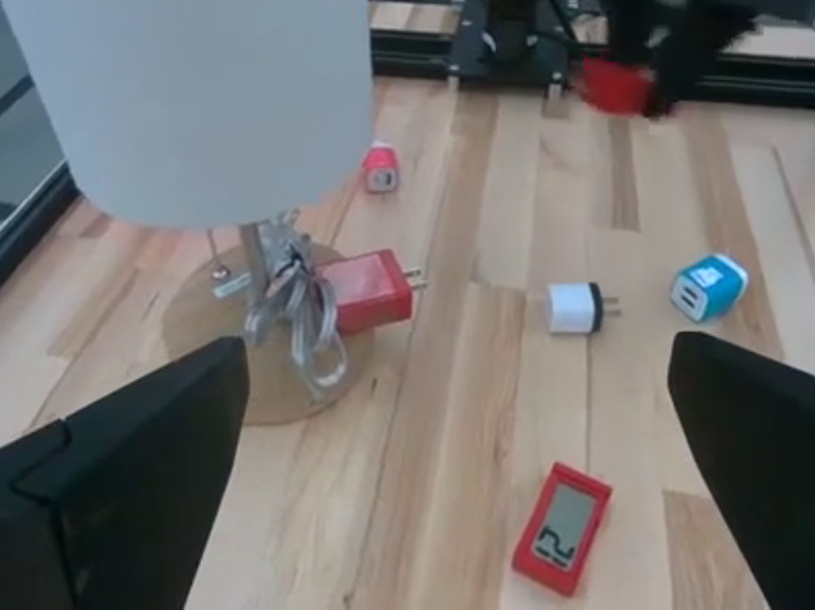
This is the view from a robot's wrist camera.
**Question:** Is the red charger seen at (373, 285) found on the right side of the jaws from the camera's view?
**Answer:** no

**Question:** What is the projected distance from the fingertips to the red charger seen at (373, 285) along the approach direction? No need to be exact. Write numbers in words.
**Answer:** thirty centimetres

